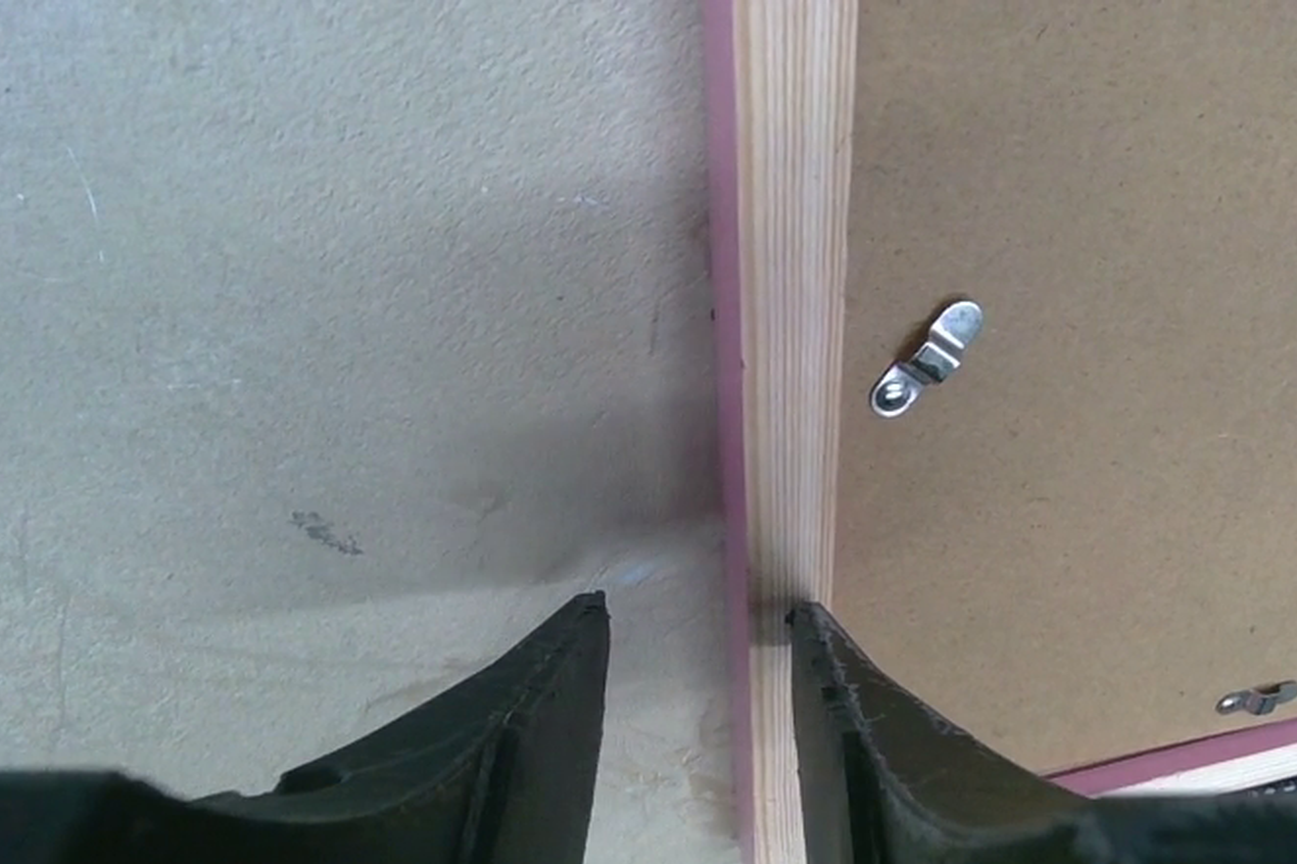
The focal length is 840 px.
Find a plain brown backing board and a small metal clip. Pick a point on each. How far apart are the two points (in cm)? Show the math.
Plain brown backing board: at (1213, 494), depth ≈ 17.4 cm
Small metal clip: at (955, 328), depth ≈ 14.0 cm
Difference in the image plane ≈ 6.9 cm
Depth difference = 17.4 - 14.0 = 3.4 cm
Distance = √(difference in the image plane² + depth difference²) = √(6.9² + 3.4²) = 7.7 cm
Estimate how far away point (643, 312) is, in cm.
13.3
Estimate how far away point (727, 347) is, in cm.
13.4
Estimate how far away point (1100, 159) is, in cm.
13.1
